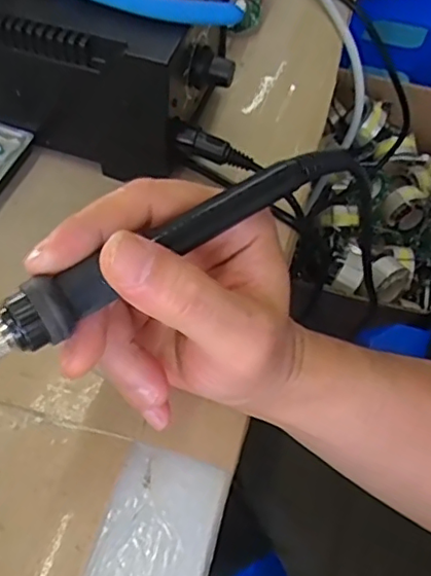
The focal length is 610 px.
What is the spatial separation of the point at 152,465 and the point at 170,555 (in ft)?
0.14

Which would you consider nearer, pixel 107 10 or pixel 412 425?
pixel 412 425

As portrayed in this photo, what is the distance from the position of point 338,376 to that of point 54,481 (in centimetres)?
13.8

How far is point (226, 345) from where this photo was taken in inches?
8.19

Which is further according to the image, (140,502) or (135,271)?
(140,502)

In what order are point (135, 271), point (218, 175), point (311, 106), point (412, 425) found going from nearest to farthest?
point (135, 271) → point (412, 425) → point (218, 175) → point (311, 106)

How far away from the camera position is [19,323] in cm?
18.6

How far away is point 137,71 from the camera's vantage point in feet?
1.03

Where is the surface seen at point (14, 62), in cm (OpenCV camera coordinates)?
(-10.9, -12.2, 33.4)

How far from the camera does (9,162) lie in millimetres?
355

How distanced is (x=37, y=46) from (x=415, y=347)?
0.54m

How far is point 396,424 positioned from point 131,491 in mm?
130

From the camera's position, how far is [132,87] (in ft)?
1.06

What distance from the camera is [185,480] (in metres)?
0.28

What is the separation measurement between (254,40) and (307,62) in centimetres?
4.3

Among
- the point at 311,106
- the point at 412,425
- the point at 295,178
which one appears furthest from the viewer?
the point at 311,106

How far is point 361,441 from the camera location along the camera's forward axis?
295 millimetres

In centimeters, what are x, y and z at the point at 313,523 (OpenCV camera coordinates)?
(7.4, 17.9, 45.3)

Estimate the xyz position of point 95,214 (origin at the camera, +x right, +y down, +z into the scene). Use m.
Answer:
(-0.041, -0.025, 0.204)

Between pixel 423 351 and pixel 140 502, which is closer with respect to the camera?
pixel 140 502

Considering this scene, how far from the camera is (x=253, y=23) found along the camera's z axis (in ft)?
1.55

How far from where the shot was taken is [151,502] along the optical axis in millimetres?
271

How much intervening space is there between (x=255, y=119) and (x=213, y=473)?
24.3cm
